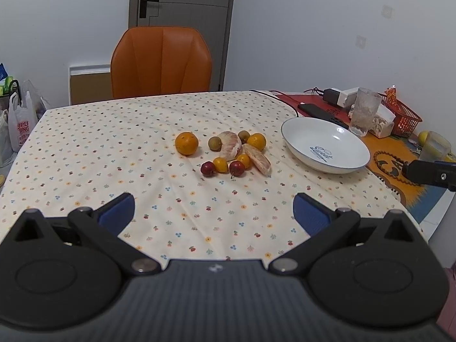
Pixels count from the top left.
Q: Width of the round orange citrus seen at (186, 142) greater than 60 millimetres?
A. No
B. Yes
A: A
Q: dist the floral-print tablecloth seen at (88, 148) to the round orange citrus seen at (186, 142)?
A. 397 millimetres
B. 565 millimetres
C. 279 millimetres
D. 196 millimetres
A: D
Q: In this picture, how far from the camera is the round orange citrus seen at (186, 142)?
A. 426 millimetres
B. 712 millimetres
A: A
Q: What depth does the camera see the floral-print tablecloth seen at (88, 148) at?
A. 423 millimetres
B. 879 millimetres
C. 1824 millimetres
A: A
